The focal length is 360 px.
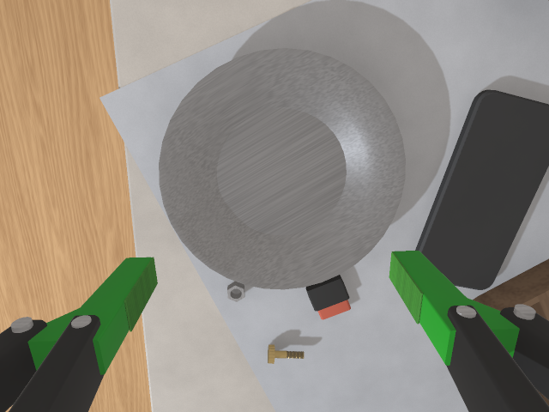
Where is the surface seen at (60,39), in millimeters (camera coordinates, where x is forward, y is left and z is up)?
(1061, 623, 483)

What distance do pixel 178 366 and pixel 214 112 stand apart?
0.699 feet

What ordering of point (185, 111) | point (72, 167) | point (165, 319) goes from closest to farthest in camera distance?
1. point (185, 111)
2. point (165, 319)
3. point (72, 167)

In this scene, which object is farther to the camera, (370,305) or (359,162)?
(370,305)

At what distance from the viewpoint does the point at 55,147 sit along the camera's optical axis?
1.16m

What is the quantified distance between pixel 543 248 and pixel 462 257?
0.233 feet

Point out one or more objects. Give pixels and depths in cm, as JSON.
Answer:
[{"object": "phone", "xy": [487, 188], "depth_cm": 26.1}, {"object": "plug", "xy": [329, 297], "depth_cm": 28.4}, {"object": "plate", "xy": [281, 168], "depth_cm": 25.2}, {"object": "nut", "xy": [236, 296], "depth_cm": 28.3}, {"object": "bolt", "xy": [282, 354], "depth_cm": 29.7}]

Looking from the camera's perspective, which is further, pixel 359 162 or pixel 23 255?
pixel 23 255

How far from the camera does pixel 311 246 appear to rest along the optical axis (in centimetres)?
26.6

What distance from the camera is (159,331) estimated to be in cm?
29.4

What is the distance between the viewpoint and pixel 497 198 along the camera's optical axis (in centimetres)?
26.4

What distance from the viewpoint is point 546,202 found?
277mm

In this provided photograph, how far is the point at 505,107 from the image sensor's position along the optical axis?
0.798 ft

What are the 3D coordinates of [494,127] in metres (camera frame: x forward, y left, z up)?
(0.247, -0.149, 0.053)

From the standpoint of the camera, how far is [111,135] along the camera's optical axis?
1156 millimetres

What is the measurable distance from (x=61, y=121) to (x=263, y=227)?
3.685 feet

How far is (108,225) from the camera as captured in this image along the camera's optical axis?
1252mm

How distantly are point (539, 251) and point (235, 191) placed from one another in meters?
0.24
